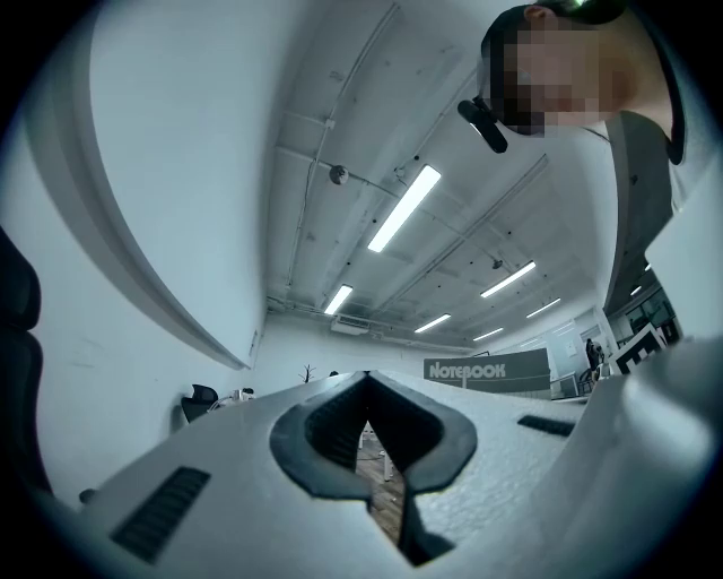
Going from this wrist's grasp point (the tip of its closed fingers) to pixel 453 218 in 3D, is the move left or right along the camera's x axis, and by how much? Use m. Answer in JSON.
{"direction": "right", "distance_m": 1.475}

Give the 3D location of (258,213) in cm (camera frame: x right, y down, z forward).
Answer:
(-124.0, -89.4, 174.2)

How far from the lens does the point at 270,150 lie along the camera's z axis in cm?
132.5

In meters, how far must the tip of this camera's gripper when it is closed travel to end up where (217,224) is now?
1.489

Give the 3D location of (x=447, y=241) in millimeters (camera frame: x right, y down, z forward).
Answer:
(1561, -866, 2886)

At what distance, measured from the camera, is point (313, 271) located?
345.1cm

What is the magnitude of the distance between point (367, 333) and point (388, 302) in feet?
5.017

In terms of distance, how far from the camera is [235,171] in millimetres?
934

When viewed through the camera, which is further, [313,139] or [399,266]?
[399,266]

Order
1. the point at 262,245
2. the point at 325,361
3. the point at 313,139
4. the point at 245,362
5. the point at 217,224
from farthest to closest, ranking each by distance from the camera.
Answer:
the point at 325,361 > the point at 245,362 > the point at 262,245 > the point at 313,139 > the point at 217,224

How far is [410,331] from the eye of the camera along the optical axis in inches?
224.72

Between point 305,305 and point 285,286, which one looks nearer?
point 285,286

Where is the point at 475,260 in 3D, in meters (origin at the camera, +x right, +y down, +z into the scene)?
(2.566, -0.639, 3.473)

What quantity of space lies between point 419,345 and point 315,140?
631.7 cm

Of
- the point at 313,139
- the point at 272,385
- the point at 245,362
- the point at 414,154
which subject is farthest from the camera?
the point at 272,385

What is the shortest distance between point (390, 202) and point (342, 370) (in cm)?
437.9

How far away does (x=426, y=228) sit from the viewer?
2.694 meters

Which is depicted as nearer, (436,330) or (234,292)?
(234,292)

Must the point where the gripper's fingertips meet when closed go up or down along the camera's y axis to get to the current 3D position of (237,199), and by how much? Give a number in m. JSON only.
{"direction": "up", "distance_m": 0.807}

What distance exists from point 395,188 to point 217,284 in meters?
2.178

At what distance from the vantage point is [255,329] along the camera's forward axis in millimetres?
3408

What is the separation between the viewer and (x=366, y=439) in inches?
133.61

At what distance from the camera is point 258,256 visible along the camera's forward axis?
2306 mm

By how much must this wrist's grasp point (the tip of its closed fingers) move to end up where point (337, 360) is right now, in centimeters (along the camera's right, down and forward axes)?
(-74.8, 201.9, 457.2)

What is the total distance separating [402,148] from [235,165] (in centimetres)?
161.6

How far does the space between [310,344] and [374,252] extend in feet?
10.431

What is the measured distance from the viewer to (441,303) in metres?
5.112
